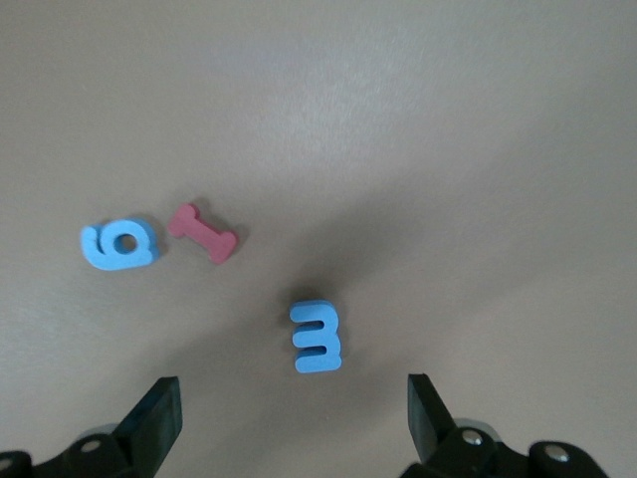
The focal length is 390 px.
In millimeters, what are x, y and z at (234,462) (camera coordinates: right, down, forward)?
(-49, 125, 216)

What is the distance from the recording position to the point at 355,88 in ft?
0.600

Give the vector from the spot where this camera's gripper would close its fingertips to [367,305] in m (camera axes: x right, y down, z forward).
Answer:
(0.035, -0.026, 0.039)

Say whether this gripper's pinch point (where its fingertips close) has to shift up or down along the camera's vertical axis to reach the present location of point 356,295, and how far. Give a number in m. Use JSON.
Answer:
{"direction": "up", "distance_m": 0.031}

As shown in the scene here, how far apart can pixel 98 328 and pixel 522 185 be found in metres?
0.230

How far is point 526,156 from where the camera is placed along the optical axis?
0.632 ft

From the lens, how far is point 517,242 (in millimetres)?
200

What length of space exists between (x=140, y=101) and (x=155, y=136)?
1.7cm

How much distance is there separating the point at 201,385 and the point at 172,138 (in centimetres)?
12.9

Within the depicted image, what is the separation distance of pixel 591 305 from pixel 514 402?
6.9 cm

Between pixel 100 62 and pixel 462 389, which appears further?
pixel 462 389

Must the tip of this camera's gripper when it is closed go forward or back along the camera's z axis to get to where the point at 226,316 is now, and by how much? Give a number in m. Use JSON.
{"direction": "forward", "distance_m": 0.036}

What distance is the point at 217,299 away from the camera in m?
0.198

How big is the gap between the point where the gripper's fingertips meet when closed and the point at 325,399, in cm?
5.7

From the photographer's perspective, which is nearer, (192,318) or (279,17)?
(279,17)

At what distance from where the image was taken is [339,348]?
0.651 feet

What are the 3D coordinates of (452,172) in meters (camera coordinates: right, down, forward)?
(0.066, -0.034, 0.192)

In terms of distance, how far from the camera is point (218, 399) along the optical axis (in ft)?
0.684

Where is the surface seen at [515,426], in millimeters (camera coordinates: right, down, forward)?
(112, 107, 219)

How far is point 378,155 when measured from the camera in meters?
0.189

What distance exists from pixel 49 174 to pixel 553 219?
9.96 inches

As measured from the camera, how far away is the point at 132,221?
0.183 meters

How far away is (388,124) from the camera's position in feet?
0.613

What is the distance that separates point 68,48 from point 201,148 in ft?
0.240

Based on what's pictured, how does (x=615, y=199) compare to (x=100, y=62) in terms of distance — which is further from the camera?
(x=615, y=199)
